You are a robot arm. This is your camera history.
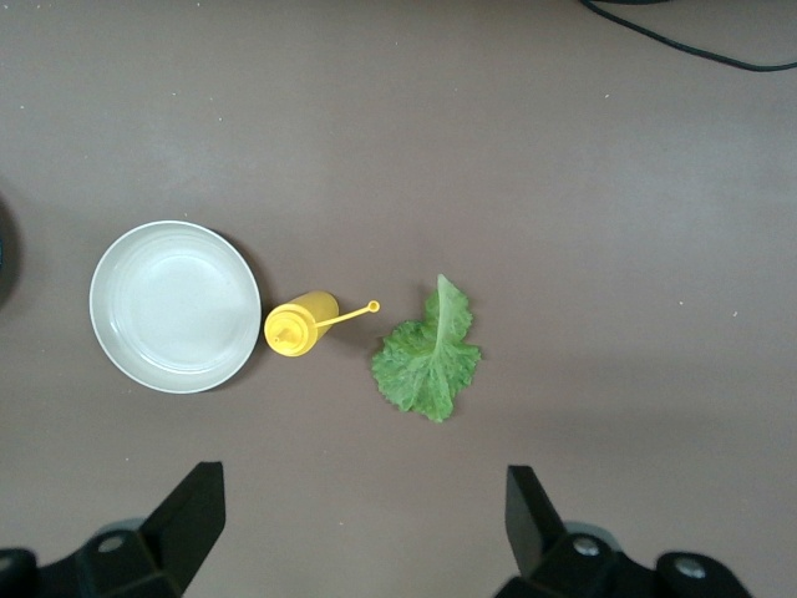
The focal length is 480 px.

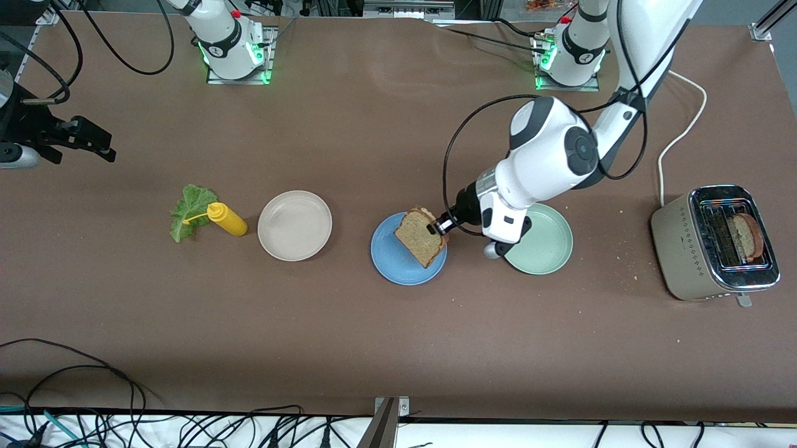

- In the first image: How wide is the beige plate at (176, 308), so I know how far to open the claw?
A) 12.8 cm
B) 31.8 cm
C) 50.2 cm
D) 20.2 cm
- D
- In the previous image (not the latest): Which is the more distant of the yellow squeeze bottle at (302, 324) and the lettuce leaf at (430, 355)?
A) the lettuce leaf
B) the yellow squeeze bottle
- A
